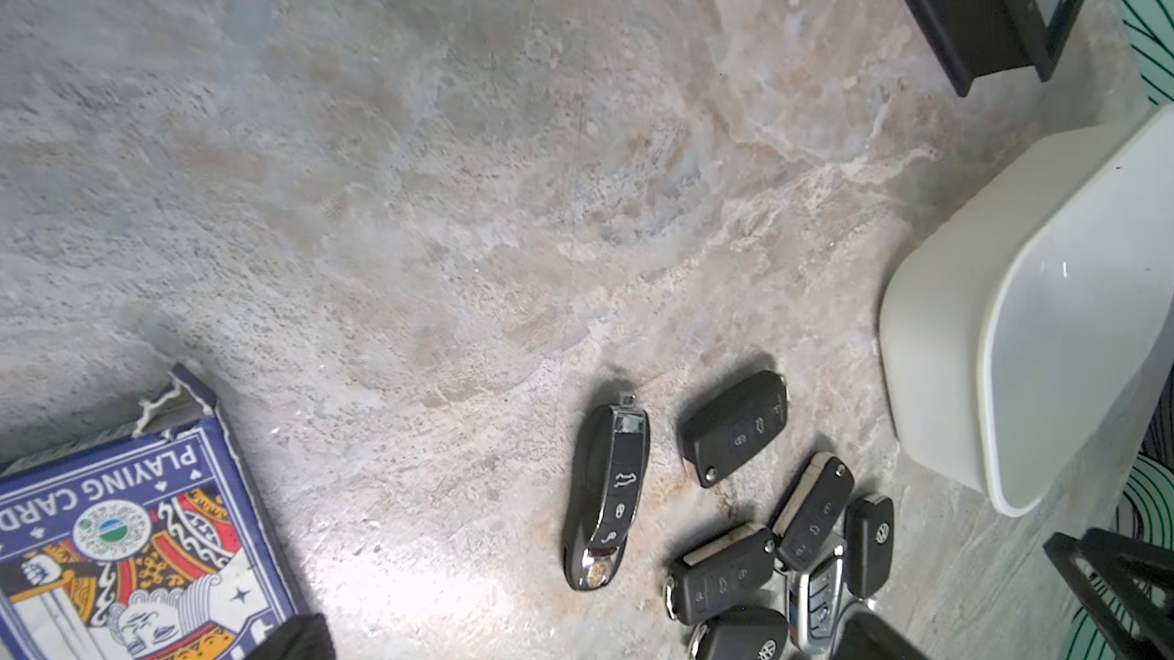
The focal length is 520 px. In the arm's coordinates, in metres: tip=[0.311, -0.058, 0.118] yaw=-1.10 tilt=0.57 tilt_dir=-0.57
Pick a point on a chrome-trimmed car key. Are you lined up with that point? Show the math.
Chrome-trimmed car key: at (611, 464)
Spot straight below the gripper: (435, 436)
Offset right in the picture ≈ 0.064 m
Offset up in the picture ≈ -0.017 m
Picture right, in the arm's axes = (cos(yaw), sin(yaw)) = (cos(-1.10), sin(-1.10)) = (0.454, -0.891)
Picture up, in the arm's axes = (-sin(yaw), cos(yaw)) = (0.891, 0.454)
Move = offset right × picture right + offset up × picture up = 0.064 × (0.454, -0.891) + (-0.017) × (0.891, 0.454) = (0.014, -0.065) m
Target = tip + move = (0.311, -0.058) + (0.014, -0.065) = (0.325, -0.123) m
Length of the move = √(0.014² + (-0.065)²) = 0.066 m
Lined up (within 0.02 m)? 0.066 ≥ 0.02, so no
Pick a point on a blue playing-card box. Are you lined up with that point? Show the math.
Blue playing-card box: at (107, 544)
Spot straight below the gripper: (435, 436)
Offset right in the picture ≈ -0.089 m
Offset up in the picture ≈ -0.004 m
Picture right, in the arm's axes = (cos(yaw), sin(yaw)) = (cos(-1.10), sin(-1.10)) = (0.454, -0.891)
Picture up, in the arm's axes = (-sin(yaw), cos(yaw)) = (0.891, 0.454)
Move = offset right × picture right + offset up × picture up = -0.089 × (0.454, -0.891) + (-0.004) × (0.891, 0.454) = (-0.044, 0.077) m
Target = tip + move = (0.311, -0.058) + (-0.044, 0.077) = (0.267, 0.019) m
Length of the move = √((-0.044)² + 0.077²) = 0.089 m
Lined up (within 0.02 m)? 0.089 ≥ 0.02, so no
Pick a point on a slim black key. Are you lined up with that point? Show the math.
Slim black key: at (723, 436)
Spot straight below the gripper: (435, 436)
Offset right in the picture ≈ 0.127 m
Offset up in the picture ≈ -0.019 m
Picture right, in the arm's axes = (cos(yaw), sin(yaw)) = (cos(-1.10), sin(-1.10)) = (0.454, -0.891)
Picture up, in the arm's axes = (-sin(yaw), cos(yaw)) = (0.891, 0.454)
Move = offset right × picture right + offset up × picture up = 0.127 × (0.454, -0.891) + (-0.019) × (0.891, 0.454) = (0.041, -0.122) m
Target = tip + move = (0.311, -0.058) + (0.041, -0.122) = (0.352, -0.180) m
Length of the move = √(0.041² + (-0.122)²) = 0.129 m
Lined up (within 0.02 m)? 0.129 ≥ 0.02, so no
